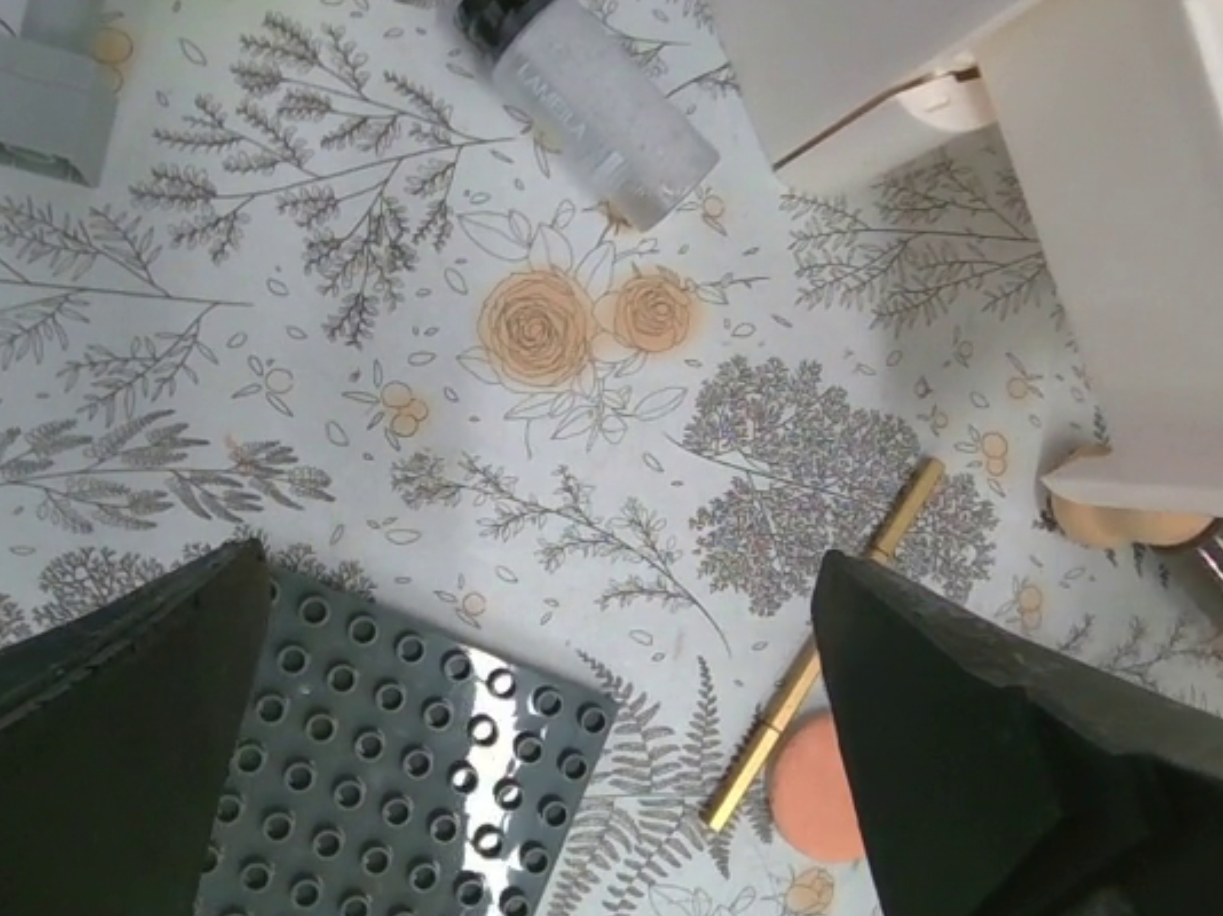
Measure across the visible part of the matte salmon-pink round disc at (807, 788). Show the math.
Physical span ≈ 4.9 cm
Endpoints: (794, 731), (825, 862)
Apparent span = √((825 − 794)² + (862 − 731)²) = 135 px
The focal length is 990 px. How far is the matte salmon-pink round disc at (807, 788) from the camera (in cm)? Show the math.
Depth = focal length × physical span ÷ apparent span = 990 × 4.9 ÷ 135 = 35.9 cm
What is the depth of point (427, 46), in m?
0.321
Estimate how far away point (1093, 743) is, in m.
0.077
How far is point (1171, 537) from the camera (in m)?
0.335
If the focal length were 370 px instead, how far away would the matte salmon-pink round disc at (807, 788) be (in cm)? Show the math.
Depth = focal length × physical span ÷ apparent span = 370 × 4.9 ÷ 135 = 13.4 cm
